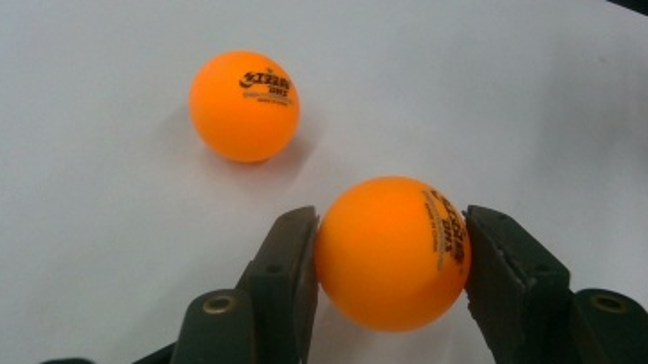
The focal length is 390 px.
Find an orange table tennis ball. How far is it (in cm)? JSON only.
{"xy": [391, 245], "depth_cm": 7.4}
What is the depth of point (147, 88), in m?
0.172
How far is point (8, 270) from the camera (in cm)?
12.1
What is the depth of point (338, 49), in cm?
20.9
